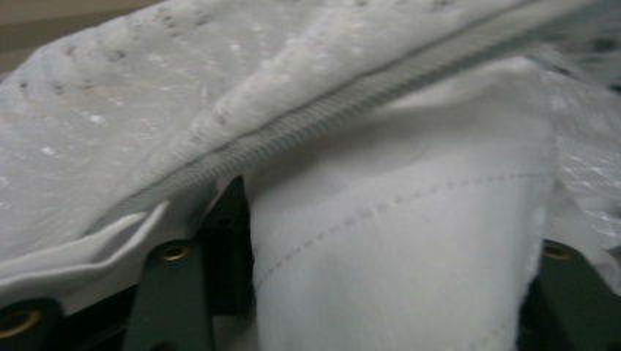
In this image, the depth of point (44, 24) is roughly 100.7 cm.
